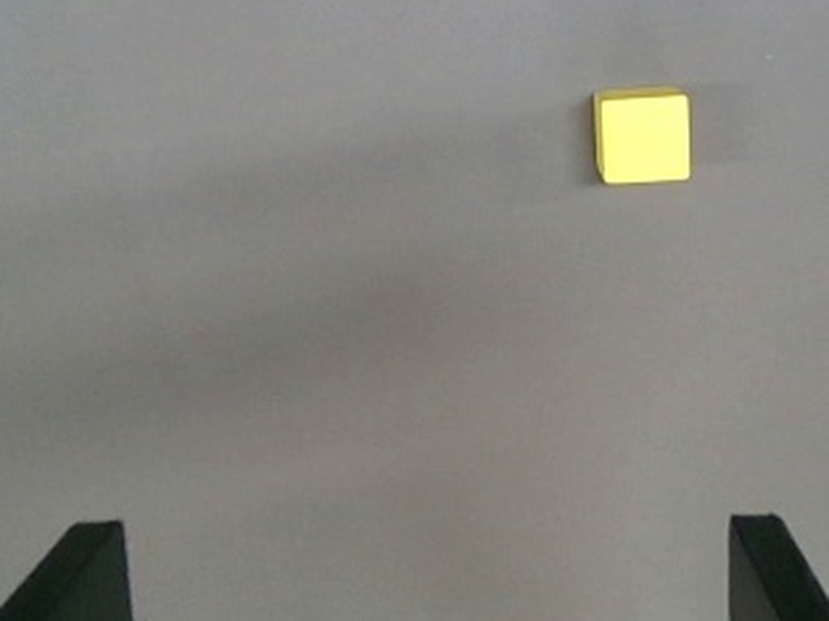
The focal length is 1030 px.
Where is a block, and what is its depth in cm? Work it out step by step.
Pixel: (642, 136)
Endpoints: (592, 138), (690, 134)
Size in pixels = sqrt((690 - 592)^2 + (138 - 134)^2) = 98 px
Actual size ≈ 5.6 cm
Distance from the camera = focal length * actual size / size in pixels = 1030 * 5.6 / 98 = 58.9 cm
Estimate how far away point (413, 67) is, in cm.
62.8
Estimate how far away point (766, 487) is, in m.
0.679
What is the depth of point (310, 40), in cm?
62.6
